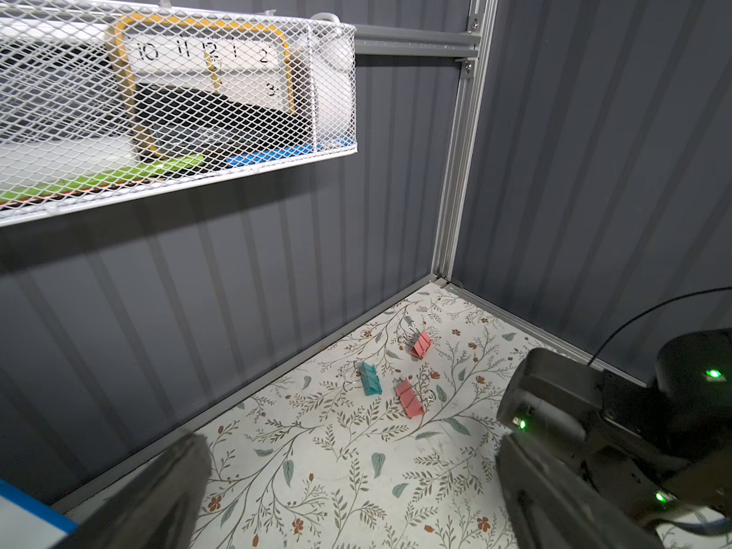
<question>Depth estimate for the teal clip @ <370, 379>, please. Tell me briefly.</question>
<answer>The teal clip @ <370, 379> has a depth from the camera of 0.501 metres.</answer>
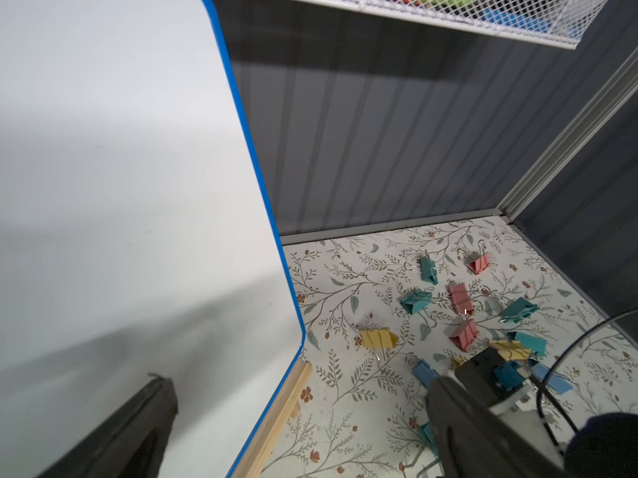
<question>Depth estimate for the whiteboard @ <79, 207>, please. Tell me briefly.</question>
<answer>The whiteboard @ <79, 207> has a depth from the camera of 0.102 metres.</answer>
